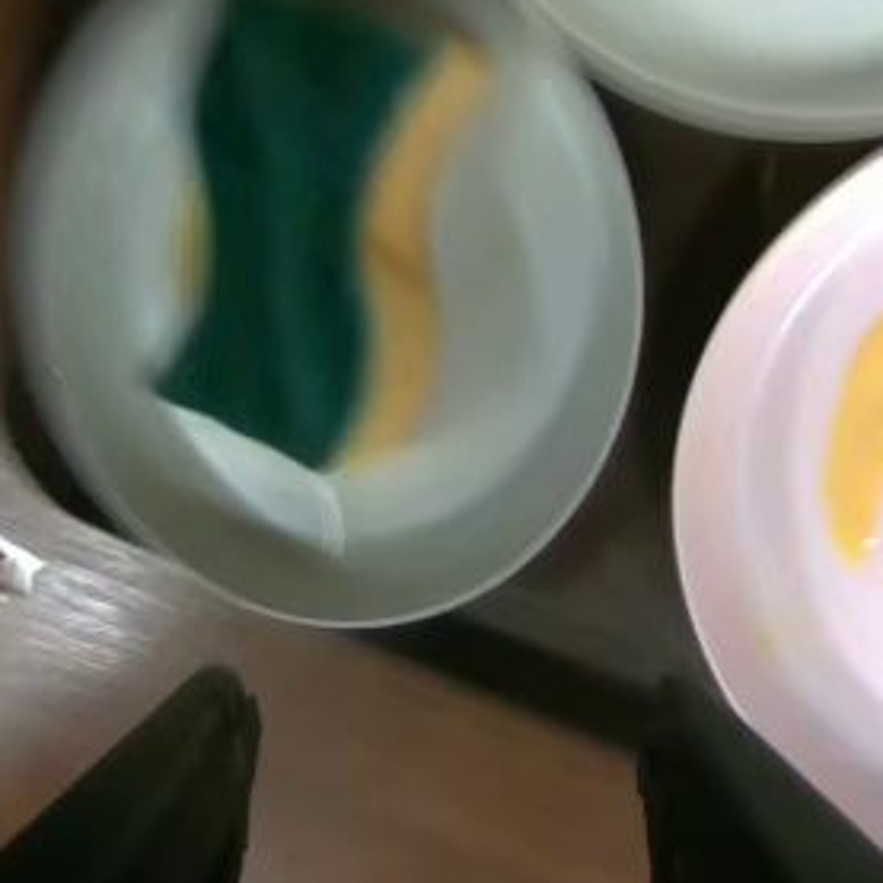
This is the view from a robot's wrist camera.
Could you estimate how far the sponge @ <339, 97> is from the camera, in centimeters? That's 28.0 centimeters.
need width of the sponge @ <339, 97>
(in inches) 2.7 inches
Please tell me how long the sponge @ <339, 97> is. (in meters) Roughly 0.125 meters.
